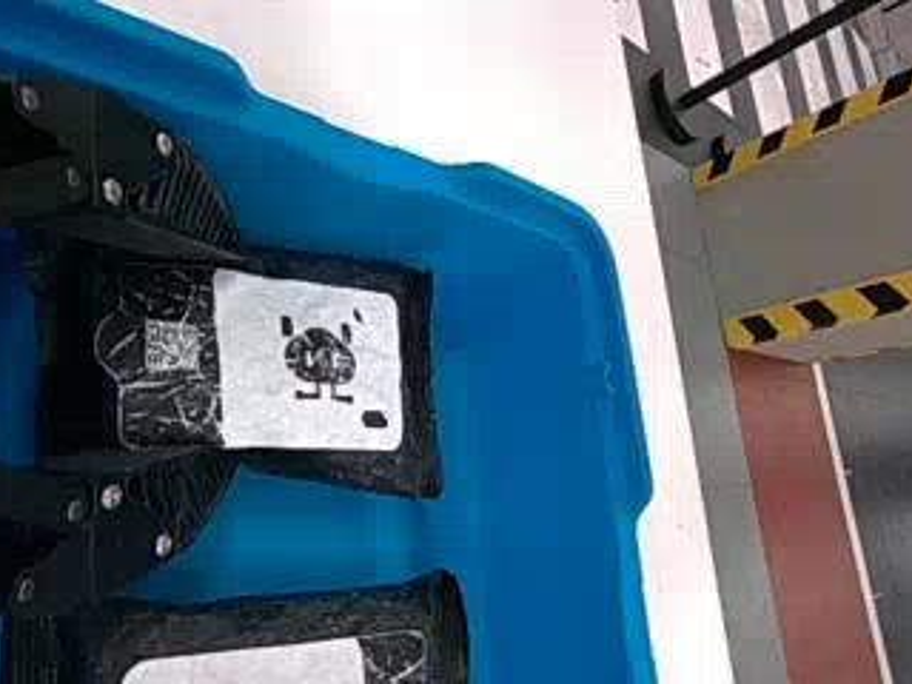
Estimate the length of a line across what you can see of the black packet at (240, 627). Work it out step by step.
Actual span ≈ 13.7 cm
Opposite edges: (4, 627), (465, 627)
Apparent span = 465 − 4 = 461 px
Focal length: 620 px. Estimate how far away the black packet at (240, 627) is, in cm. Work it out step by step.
Distance = focal length × actual span ÷ apparent span = 620 × 13.7 ÷ 461 = 18.4 cm
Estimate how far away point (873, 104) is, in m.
1.919
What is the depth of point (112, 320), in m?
0.175
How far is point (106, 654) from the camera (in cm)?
14.6
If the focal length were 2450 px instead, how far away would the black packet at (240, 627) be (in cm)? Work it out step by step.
Distance = focal length × actual span ÷ apparent span = 2450 × 13.7 ÷ 461 = 72.8 cm
